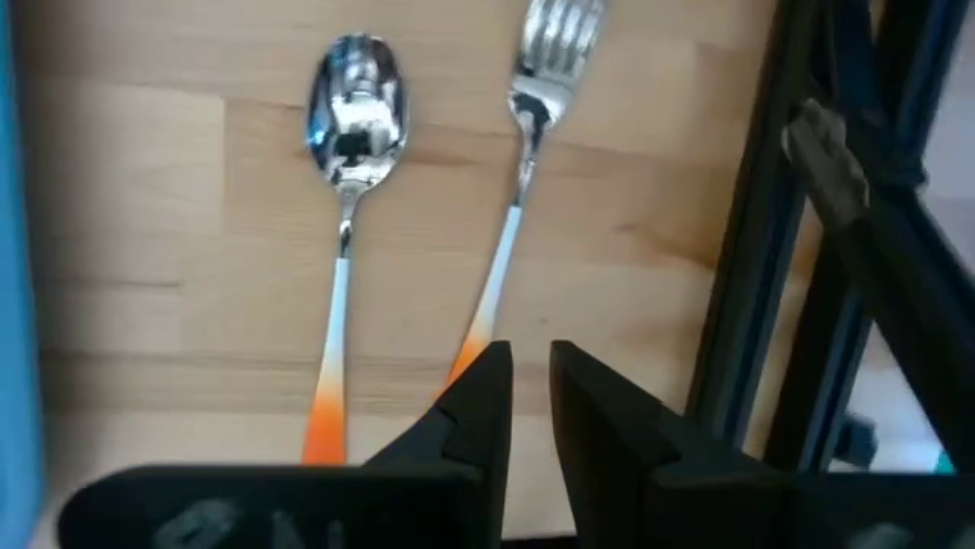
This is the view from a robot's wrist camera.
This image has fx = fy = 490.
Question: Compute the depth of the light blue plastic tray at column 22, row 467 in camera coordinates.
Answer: 150 mm

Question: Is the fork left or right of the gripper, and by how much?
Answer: 12 mm to the right

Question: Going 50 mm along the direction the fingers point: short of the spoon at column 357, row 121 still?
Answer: yes

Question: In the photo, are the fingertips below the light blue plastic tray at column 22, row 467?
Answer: no

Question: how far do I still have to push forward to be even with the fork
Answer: 103 mm

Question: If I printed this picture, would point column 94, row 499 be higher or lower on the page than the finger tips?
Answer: lower

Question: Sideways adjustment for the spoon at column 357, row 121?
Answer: 53 mm to the left

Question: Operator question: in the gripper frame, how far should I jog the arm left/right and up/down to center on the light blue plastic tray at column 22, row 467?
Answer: 154 mm to the left, 53 mm down

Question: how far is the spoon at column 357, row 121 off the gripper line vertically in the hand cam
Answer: 46 mm up

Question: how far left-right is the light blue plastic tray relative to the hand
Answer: 154 mm to the left

